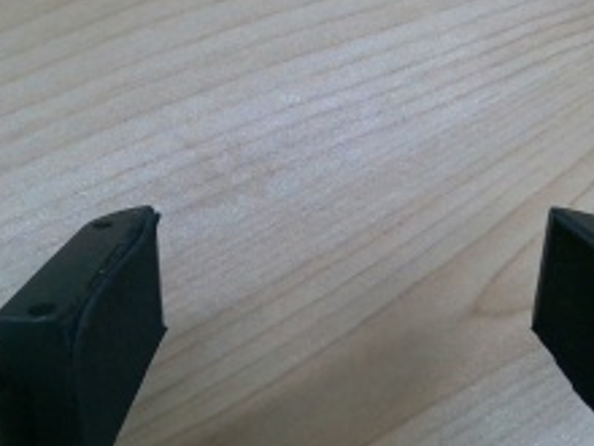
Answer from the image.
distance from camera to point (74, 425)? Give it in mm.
In camera coordinates, point (74, 425) has a depth of 66 millimetres.
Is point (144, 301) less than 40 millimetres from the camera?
no
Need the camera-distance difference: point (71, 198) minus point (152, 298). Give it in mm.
The depth of point (71, 198) exceeds that of point (152, 298) by 31 millimetres.
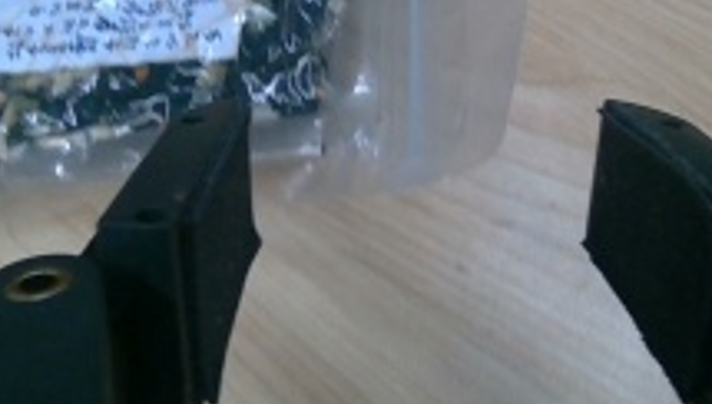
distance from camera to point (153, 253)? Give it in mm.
In camera coordinates, point (153, 253) has a depth of 74 millimetres.
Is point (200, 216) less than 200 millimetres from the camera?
yes
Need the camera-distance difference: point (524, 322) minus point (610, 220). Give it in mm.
The depth of point (524, 322) exceeds that of point (610, 220) by 70 millimetres.
